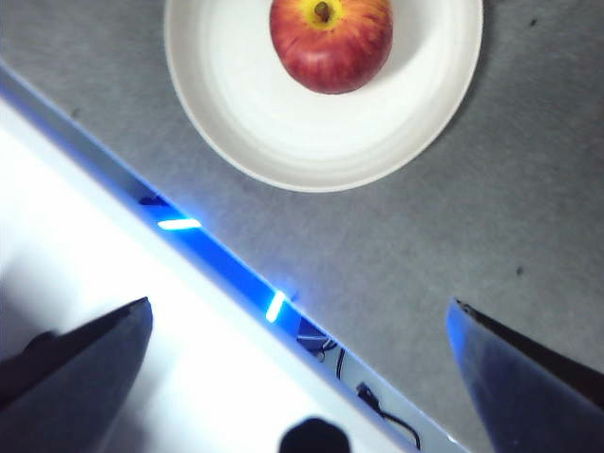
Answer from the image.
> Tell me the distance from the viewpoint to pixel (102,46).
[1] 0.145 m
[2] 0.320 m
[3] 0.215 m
2
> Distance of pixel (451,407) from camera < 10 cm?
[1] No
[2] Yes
2
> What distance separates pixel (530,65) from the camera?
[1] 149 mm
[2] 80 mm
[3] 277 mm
3
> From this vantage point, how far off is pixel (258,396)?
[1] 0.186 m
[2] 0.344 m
2
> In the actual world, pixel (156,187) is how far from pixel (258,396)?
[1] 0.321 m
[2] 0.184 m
2
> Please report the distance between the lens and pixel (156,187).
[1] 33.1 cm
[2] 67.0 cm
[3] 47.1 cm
1
